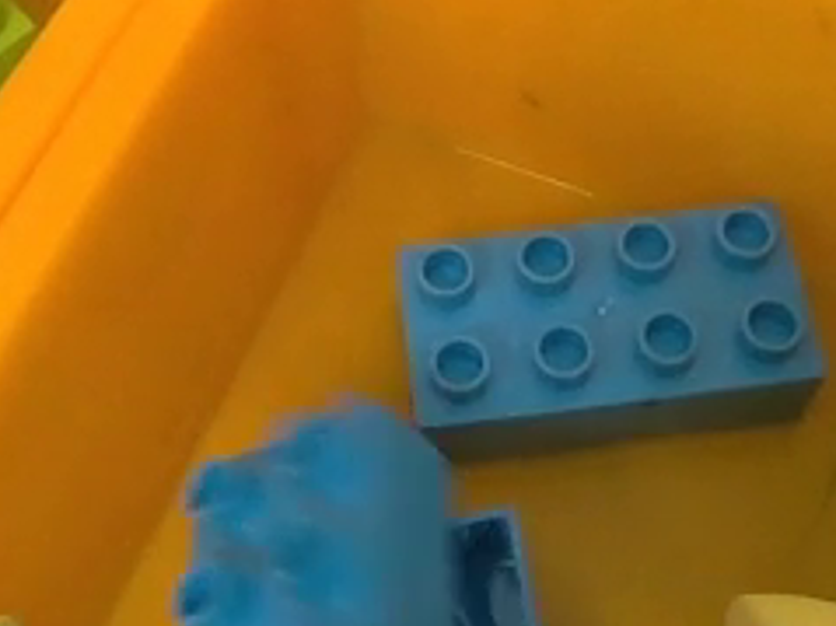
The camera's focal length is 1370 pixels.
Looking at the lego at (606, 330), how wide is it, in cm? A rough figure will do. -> 3 centimeters.
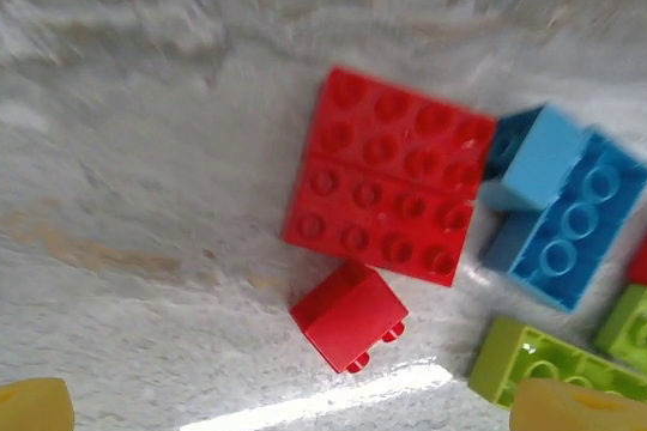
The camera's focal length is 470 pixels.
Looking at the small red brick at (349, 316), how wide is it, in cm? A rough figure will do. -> 3 centimeters.
